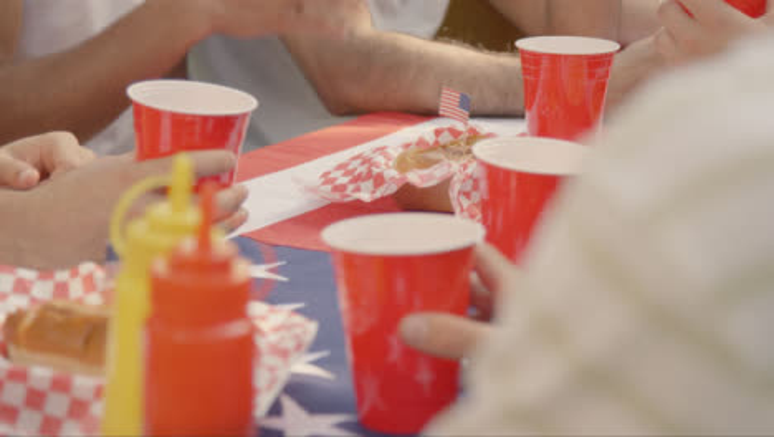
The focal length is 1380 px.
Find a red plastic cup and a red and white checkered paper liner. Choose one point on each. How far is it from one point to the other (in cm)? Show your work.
Red plastic cup: pixel (189, 118), depth ≈ 105.1 cm
Red and white checkered paper liner: pixel (389, 179), depth ≈ 132.4 cm
Gap across the image ≈ 15.8 cm
Depth gap = 132.4 - 105.1 = 27.3 cm
Straight-line distance = √(gap across the image² + depth gap²) = √(15.8² + 27.3²) = 31.5 cm
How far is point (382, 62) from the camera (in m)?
1.868
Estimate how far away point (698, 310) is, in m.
0.691
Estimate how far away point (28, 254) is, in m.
1.146
